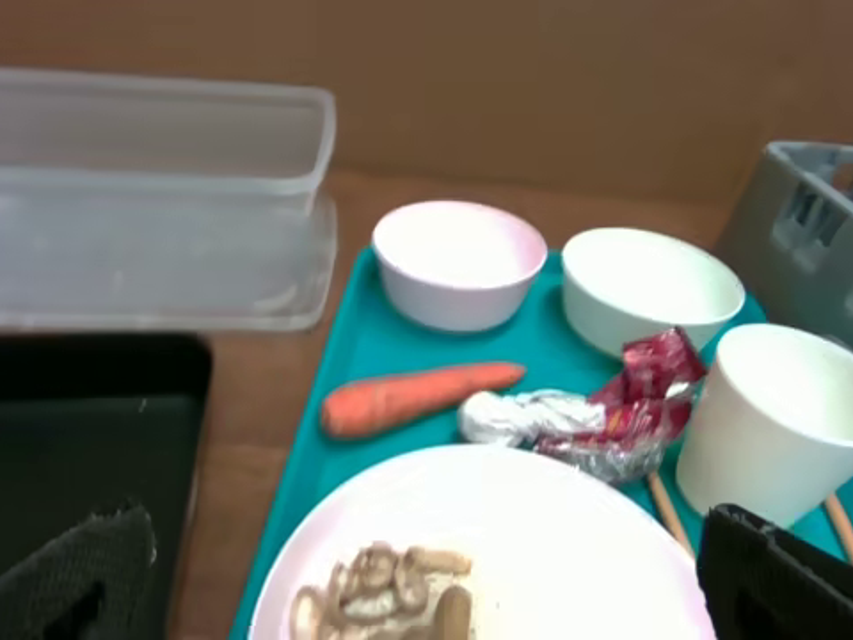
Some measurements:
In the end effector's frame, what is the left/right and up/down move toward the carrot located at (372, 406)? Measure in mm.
Left 27 mm, then down 98 mm.
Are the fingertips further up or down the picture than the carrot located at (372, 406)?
Down.
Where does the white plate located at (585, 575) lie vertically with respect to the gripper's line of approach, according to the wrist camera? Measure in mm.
Down 136 mm.
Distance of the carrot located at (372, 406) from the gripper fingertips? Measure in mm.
205 mm.
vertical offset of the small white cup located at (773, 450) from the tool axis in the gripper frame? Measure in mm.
Down 80 mm.
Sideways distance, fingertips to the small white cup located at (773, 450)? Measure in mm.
Right 144 mm.
